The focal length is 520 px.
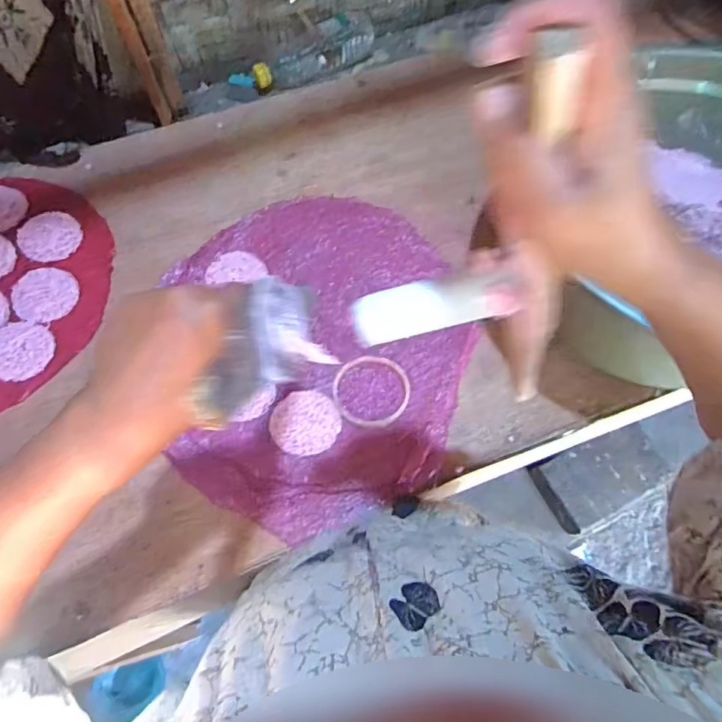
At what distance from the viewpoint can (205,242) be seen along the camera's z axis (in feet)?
2.294

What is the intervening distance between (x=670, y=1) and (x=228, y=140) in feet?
2.511

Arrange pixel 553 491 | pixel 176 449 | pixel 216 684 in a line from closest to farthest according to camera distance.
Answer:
pixel 216 684 < pixel 176 449 < pixel 553 491

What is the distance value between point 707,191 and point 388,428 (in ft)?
1.692

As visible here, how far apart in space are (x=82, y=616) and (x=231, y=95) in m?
0.835

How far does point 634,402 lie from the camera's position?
0.599 meters

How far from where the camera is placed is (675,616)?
0.248 m

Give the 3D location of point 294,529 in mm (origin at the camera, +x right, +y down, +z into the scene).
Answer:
(-71, 180, 555)

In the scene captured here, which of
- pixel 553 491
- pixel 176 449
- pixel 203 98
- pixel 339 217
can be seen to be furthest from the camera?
pixel 553 491

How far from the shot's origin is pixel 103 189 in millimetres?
735

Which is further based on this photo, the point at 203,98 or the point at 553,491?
the point at 553,491

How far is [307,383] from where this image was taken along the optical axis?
62.9 centimetres

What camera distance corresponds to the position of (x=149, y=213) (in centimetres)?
72.1

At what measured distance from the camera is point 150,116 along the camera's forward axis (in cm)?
83.8

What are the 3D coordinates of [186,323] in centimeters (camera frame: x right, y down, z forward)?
(-10.0, -2.2, 29.7)

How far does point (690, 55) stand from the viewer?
0.618 meters

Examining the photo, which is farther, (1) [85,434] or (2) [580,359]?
(2) [580,359]

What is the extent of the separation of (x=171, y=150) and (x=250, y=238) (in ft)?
0.689

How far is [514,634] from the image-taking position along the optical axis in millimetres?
288

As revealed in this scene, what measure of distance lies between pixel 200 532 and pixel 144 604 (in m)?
0.083

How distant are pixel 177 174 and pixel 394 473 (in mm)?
525

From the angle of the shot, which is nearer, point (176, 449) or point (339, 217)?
point (176, 449)

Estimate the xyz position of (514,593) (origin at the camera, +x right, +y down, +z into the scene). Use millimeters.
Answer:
(93, 141, 314)
